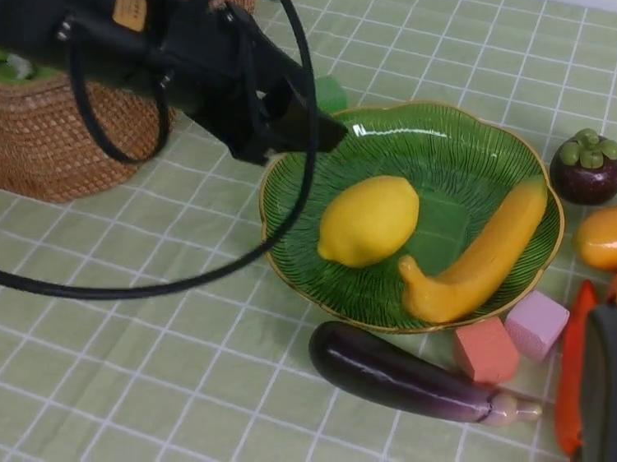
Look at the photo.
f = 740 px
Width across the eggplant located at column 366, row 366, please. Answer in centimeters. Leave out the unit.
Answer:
3.5
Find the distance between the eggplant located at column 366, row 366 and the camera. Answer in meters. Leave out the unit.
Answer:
0.512
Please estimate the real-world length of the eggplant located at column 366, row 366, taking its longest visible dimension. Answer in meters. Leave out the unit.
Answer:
0.148
